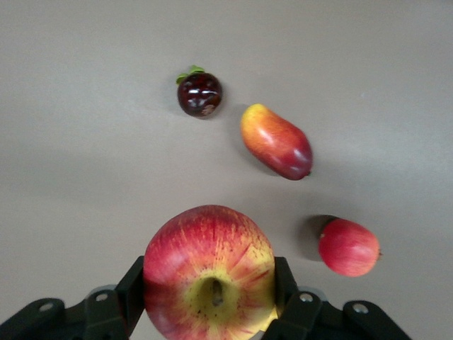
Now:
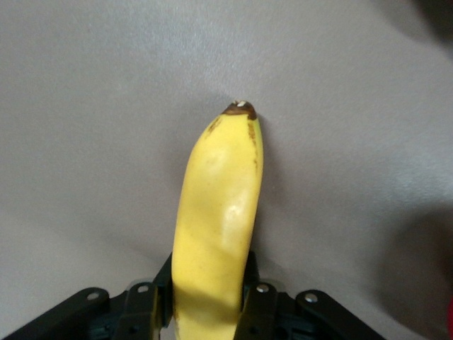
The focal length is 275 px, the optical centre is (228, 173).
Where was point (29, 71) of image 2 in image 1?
[153, 230]
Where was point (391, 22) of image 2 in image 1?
[266, 175]
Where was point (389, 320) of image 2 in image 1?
[309, 261]
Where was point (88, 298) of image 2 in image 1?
on the gripper
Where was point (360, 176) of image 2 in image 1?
[278, 220]
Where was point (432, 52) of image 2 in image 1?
[280, 178]
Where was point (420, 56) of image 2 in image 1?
[278, 180]
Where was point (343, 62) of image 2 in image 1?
[257, 190]
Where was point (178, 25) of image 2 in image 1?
[202, 197]
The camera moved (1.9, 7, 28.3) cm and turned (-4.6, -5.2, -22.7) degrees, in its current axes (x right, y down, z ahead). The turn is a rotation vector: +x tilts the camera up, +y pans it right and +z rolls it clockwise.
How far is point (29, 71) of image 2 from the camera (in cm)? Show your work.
In image 1: (153, 230)
Lens distortion: small
Corrected for the turn = (153, 230) rotated by (4.6, 5.2, 22.7) degrees = (168, 179)
Shift in x = 168 - 29 = 139 px
Pixels from centre = 168 - 228 = -60 px
Depth = (focal length * move right - pixels from centre * move ahead) / shift = (275 * 1.9 - (-60) * 28.3) / 139 = (522.5 - (-1698)) / 139 = 2220.5 / 139 = 16.0 cm
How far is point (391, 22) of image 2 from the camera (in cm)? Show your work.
In image 1: (266, 175)
Lens distortion: small
Corrected for the turn = (266, 175) rotated by (4.6, 5.2, 22.7) degrees = (292, 173)
Shift in y = 173 - 22 = 151 px
Pixels from centre = 173 - 173 = 0 px
Depth = (focal length * move down - pixels from centre * move ahead) / shift = (275 * 7 - 0 * 28.3) / 151 = (1925 - 0) / 151 = 1925 / 151 = 12.7 cm
